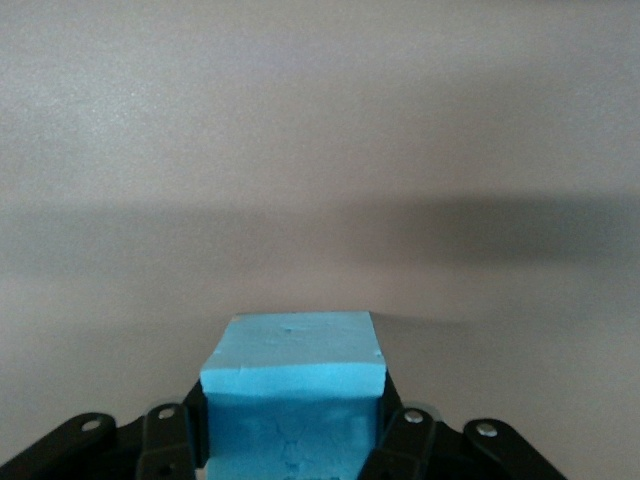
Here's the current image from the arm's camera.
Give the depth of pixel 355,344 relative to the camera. Maybe 14.0 centimeters.
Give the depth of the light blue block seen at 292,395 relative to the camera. Maybe 12.5 centimeters.
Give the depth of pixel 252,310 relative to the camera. Maybe 17.5 centimeters.
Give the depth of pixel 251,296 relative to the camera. Maybe 17.3 centimeters.
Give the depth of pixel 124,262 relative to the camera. Maybe 17.0 centimeters.
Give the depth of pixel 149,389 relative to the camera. Maybe 18.2 centimeters.
